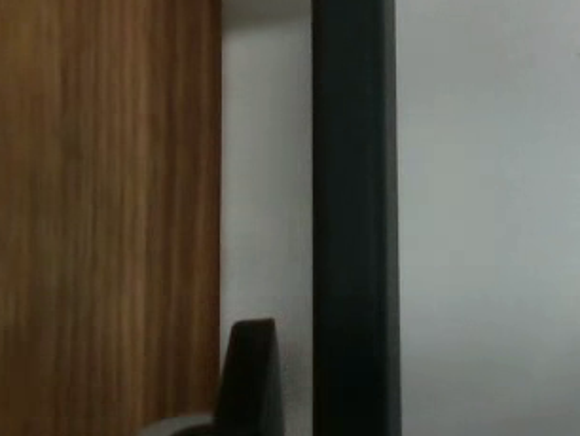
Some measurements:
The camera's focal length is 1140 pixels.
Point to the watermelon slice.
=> No watermelon slice in this image
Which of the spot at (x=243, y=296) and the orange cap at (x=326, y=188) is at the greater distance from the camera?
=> No orange cap visible
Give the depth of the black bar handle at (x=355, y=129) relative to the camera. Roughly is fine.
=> Around 21cm
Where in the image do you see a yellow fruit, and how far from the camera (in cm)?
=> No yellow fruit in view
